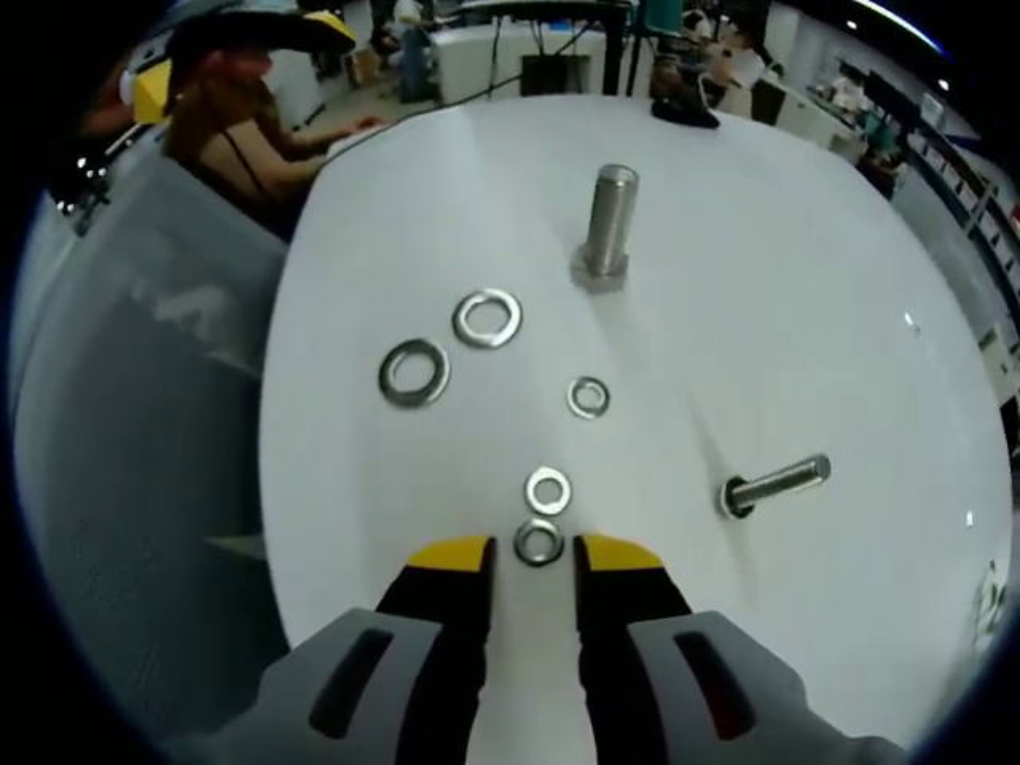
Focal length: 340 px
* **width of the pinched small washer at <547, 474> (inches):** 0.7
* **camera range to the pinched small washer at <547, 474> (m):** 0.135
